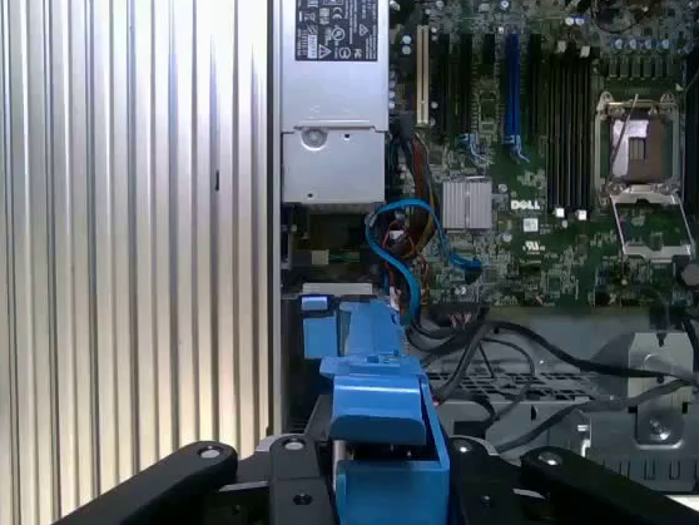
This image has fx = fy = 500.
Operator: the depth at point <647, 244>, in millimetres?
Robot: The range from the camera to point <647, 244> is 461 mm.
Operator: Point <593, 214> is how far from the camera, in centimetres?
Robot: Measured from the camera, point <593, 214> is 45 cm away.
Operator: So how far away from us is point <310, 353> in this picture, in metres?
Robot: Relative to the camera, point <310, 353> sits at a depth of 0.32 m.
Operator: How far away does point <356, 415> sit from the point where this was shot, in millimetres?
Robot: In this image, the depth of point <356, 415> is roughly 105 mm.
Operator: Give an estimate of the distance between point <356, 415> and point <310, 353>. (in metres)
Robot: Point <310, 353> lies at a distance from point <356, 415> of about 0.21 m.
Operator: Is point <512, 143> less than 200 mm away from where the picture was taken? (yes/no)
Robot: no
